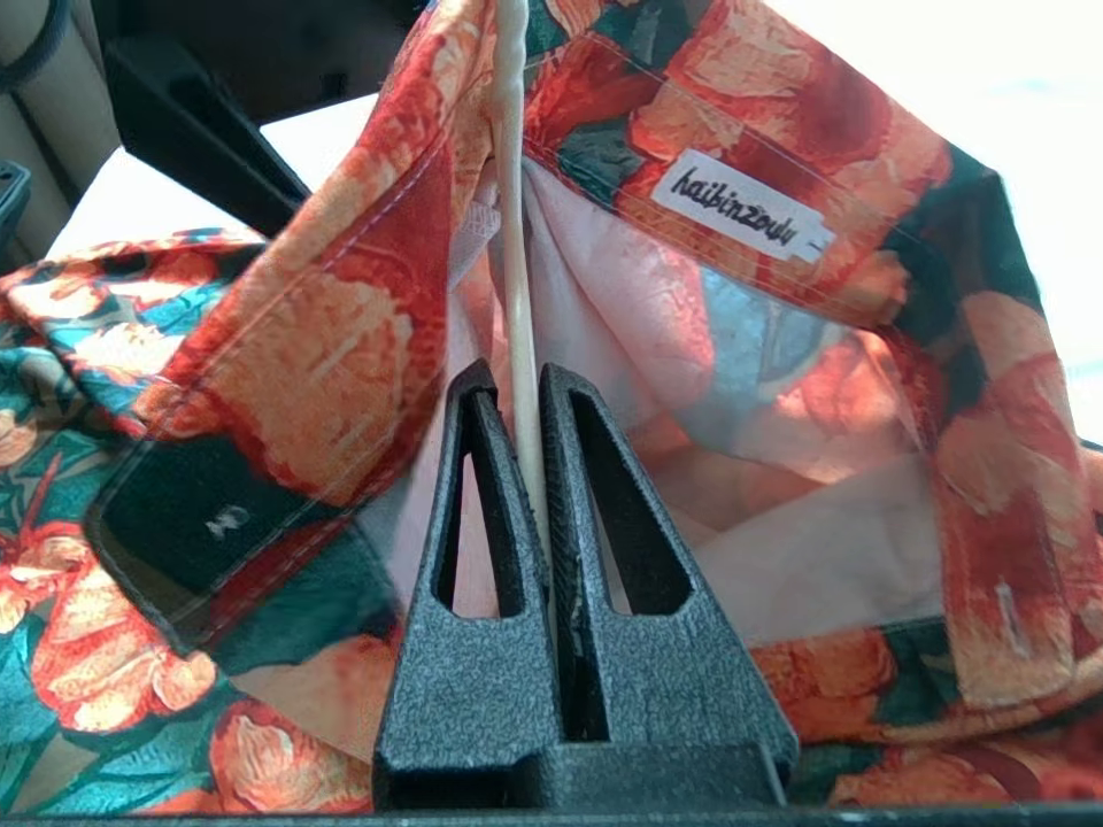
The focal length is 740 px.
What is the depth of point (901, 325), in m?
0.190
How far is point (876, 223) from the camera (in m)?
0.171
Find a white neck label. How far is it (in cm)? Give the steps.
Position in the image: (742, 207)
Opposite edges: (732, 237), (760, 181)
Size in the image = sqrt((760 - 732)**2 + (237 - 181)**2) = 63 px
Physical size ~ 1.3 cm
Distance = focal length * physical size / size in the image = 740 * 1.3 / 63 = 15.3 cm
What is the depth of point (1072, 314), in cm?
32.1
